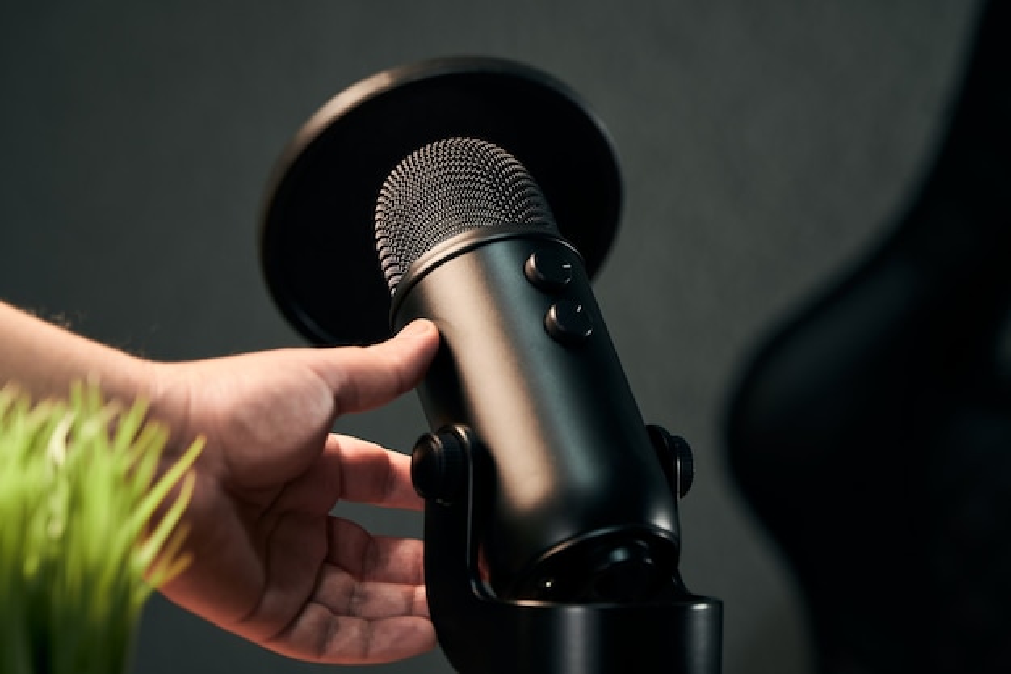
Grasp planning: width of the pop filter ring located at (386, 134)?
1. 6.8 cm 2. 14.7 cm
2.
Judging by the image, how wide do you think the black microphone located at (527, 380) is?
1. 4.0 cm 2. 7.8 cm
2.
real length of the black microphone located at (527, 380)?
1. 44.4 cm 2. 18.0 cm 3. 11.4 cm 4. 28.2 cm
2.
